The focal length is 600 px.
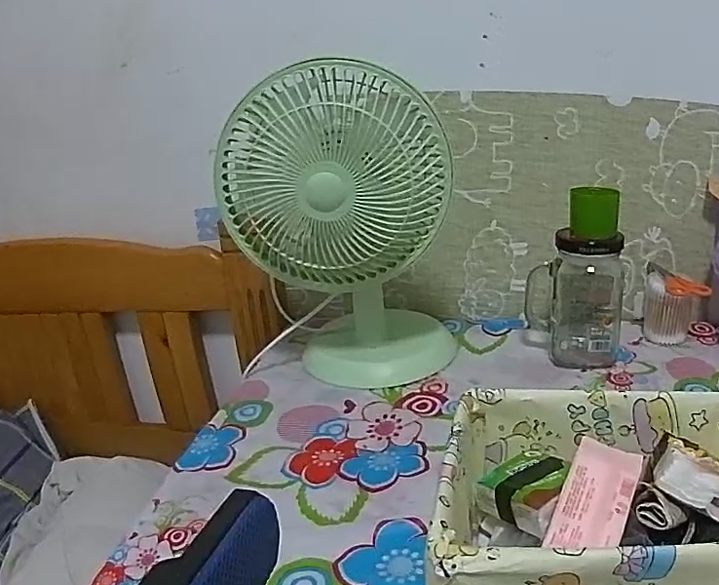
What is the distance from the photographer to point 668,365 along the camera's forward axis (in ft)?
1.90

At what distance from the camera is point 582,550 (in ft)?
0.77

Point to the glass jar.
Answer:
[587,304]

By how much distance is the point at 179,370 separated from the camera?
853 millimetres

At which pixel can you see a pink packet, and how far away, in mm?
[595, 489], 294 mm

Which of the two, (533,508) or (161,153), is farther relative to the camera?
(161,153)

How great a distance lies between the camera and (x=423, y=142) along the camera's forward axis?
49.8 cm

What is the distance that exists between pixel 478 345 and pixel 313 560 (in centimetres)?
36.2

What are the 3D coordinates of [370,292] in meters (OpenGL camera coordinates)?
(0.012, -0.001, -0.646)

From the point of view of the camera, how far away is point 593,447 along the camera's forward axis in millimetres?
318

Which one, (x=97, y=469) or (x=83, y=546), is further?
(x=97, y=469)

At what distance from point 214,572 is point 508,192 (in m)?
0.66

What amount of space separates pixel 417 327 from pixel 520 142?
24.8cm

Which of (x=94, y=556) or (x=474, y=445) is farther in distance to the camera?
(x=94, y=556)

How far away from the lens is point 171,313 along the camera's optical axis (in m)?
0.82

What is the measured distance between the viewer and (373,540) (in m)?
0.40

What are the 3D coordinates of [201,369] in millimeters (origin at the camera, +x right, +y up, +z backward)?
(-234, -106, -850)

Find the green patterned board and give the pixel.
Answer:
(554,197)

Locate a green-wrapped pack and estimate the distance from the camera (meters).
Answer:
(522, 480), 0.335 meters

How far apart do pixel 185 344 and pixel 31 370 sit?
1.144 ft

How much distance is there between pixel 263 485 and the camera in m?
0.47
